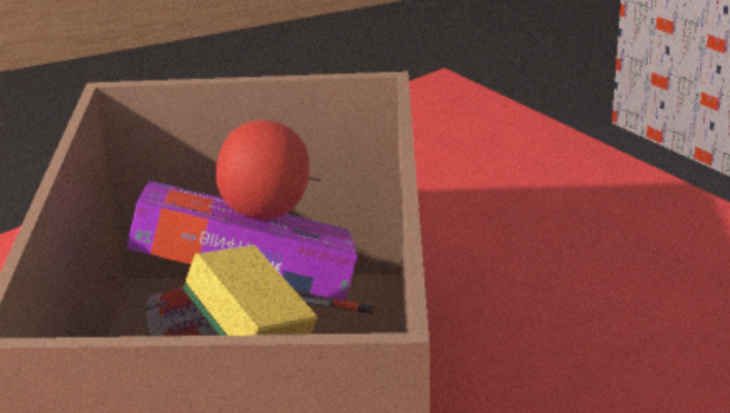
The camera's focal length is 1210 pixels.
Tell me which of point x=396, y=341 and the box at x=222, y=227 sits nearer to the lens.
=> Point x=396, y=341
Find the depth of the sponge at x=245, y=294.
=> About 34.4 in
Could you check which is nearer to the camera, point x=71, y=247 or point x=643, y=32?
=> Point x=71, y=247
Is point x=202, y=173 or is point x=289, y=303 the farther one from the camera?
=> Point x=202, y=173
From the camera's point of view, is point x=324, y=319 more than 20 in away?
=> Yes
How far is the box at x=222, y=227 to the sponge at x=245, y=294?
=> About 4.4 in
